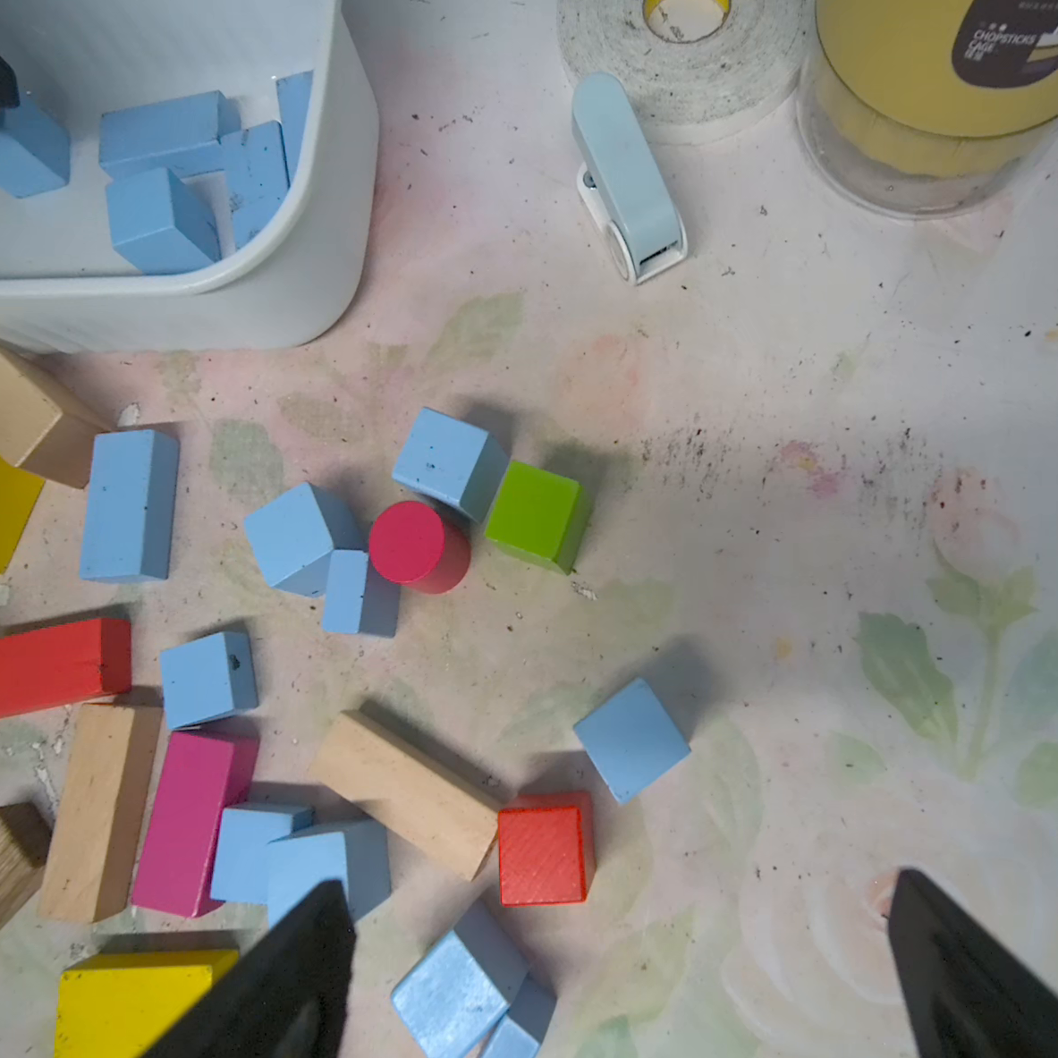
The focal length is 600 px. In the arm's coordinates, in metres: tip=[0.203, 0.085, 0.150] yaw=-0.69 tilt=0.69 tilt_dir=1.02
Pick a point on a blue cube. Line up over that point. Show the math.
Blue cube: pixel (630, 739)
Where the gripper would land: (647, 792)
Gap right in the image ≈ -0.006 m
Gap up in the image ≈ 0.016 m
Image right, in the arm's axes = (cos(yaw), sin(yaw)) = (cos(-0.69), sin(-0.69)) = (0.771, -0.637)
Image up, in the arm's axes = (-sin(yaw), cos(yaw)) = (0.637, 0.771)
Move = gap right * image right + gap up * image up = -0.006 * (0.771, -0.637) + 0.016 * (0.637, 0.771) = (0.006, 0.016) m
Target = tip + move = (0.203, 0.085) + (0.006, 0.016) = (0.209, 0.101) m
Distance to move = sqrt(0.006^2 + 0.016^2) = 0.017 m
Lined up before the move (within 0.02 m)? 0.017 < 0.02, so yes
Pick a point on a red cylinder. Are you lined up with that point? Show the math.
Red cylinder: pixel (422, 552)
Where the gripper would land: (647, 792)
Gap right in the image ≈ -0.084 m
Gap up in the image ≈ 0.078 m
Image right, in the arm's axes = (cos(yaw), sin(yaw)) = (cos(-0.69), sin(-0.69)) = (0.771, -0.637)
Image up, in the arm's axes = (-sin(yaw), cos(yaw)) = (0.637, 0.771)
Move = gap right * image right + gap up * image up = -0.084 * (0.771, -0.637) + 0.078 * (0.637, 0.771) = (-0.015, 0.114) m
Target = tip + move = (0.203, 0.085) + (-0.015, 0.114) = (0.188, 0.199) m
Distance to move = sqrt((-0.015)^2 + 0.114^2) = 0.115 m
Lined up (within 0.02 m)? 0.115 >= 0.02, so no
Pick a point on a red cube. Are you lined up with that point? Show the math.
Red cube: pixel (541, 824)
Where the gripper would land: (647, 792)
Gap right in the image ≈ -0.037 m
Gap up in the image ≈ -0.011 m
Image right, in the arm's axes = (cos(yaw), sin(yaw)) = (cos(-0.69), sin(-0.69)) = (0.771, -0.637)
Image up, in the arm's axes = (-sin(yaw), cos(yaw)) = (0.637, 0.771)
Move = gap right * image right + gap up * image up = -0.037 * (0.771, -0.637) + (-0.011) * (0.637, 0.771) = (-0.036, 0.015) m
Target = tip + move = (0.203, 0.085) + (-0.036, 0.015) = (0.167, 0.100) m
Distance to move = sqrt((-0.036)^2 + 0.015^2) = 0.039 m
Lined up (within 0.02 m)? 0.039 >= 0.02, so no
